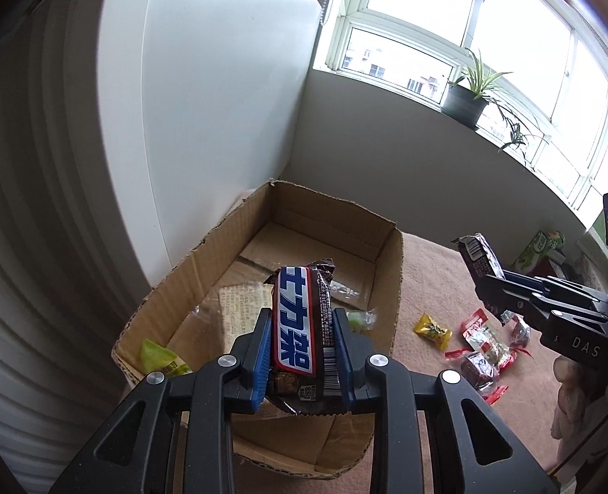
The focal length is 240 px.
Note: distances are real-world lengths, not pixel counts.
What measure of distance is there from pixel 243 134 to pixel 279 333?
0.941 feet

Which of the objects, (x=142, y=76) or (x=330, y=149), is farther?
(x=330, y=149)

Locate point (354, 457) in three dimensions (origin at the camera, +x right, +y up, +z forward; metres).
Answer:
(0.029, -0.121, 0.098)

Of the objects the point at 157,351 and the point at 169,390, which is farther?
the point at 157,351

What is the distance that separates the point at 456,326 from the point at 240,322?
0.845 feet

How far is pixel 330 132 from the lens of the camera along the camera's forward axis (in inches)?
25.95

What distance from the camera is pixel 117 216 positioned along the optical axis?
114 mm

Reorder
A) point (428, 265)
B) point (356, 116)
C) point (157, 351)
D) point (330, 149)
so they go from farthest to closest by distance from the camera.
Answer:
point (330, 149) > point (356, 116) > point (428, 265) > point (157, 351)

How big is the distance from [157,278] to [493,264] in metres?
0.26

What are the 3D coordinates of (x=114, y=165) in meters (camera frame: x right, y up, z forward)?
(-0.103, 0.045, 0.097)

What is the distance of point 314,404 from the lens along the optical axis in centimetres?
8.6

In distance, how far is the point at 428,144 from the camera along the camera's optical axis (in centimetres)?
61.7

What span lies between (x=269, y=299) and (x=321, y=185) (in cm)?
64.9

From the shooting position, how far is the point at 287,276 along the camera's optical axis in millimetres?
116

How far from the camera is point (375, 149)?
0.67 meters

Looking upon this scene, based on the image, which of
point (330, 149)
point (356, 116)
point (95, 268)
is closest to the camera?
point (95, 268)

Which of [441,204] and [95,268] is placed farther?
[441,204]

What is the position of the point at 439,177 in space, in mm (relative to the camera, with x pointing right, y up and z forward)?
(437, 229, 676)

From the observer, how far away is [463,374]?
0.637 feet

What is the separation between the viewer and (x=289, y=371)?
0.294 feet

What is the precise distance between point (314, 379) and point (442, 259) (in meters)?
0.33

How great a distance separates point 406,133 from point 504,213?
51.0 cm

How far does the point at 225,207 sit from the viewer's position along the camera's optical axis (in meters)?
0.32
